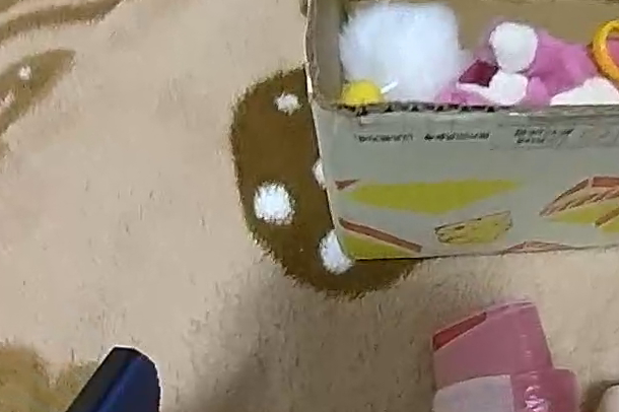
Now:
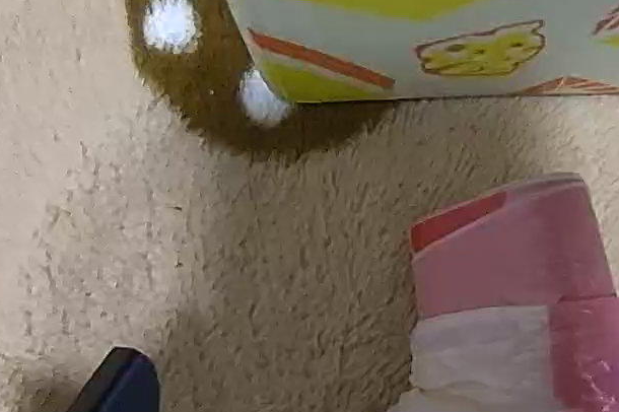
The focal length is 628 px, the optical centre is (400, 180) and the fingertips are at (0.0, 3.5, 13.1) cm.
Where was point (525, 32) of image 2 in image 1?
[500, 218]
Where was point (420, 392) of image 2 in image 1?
out of view
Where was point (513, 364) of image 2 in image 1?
[493, 410]
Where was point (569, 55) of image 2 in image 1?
[529, 228]
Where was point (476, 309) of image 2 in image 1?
[471, 379]
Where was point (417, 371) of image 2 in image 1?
out of view
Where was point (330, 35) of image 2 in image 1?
[386, 222]
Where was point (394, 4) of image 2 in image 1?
[423, 207]
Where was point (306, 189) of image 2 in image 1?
[363, 313]
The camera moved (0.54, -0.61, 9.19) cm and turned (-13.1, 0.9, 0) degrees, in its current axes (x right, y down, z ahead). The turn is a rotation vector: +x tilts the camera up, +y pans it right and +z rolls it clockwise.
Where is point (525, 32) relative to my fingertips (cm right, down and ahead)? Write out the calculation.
Same point in image 1: (500, 218)
Lens distortion: too large to triangulate
Depth: about 12.5 cm
Right of the camera = (x - centre x) * depth / focal length = (525 - 400) * 12.5 / 628 = 2.5 cm
Down from the camera = (y - centre y) * depth / focal length = (32 - 180) * 12.5 / 628 = -2.9 cm
Offset = (right, down, depth) - fingertips = (2.5, -2.9, 12.5) - (0.0, 3.5, 13.1) = (2.5, -6.4, -0.6) cm
Between the fingers? no
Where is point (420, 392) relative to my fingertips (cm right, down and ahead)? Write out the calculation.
Same point in image 1: out of view, so can't triangulate
Depth: about 12.8 cm
Right of the camera: about 0.4 cm
Down from the camera: about 4.5 cm
Offset = (right, down, depth) - fingertips = (0.4, 4.5, 12.8) - (0.0, 3.5, 13.1) = (0.4, 1.0, -0.3) cm
Between the fingers? yes
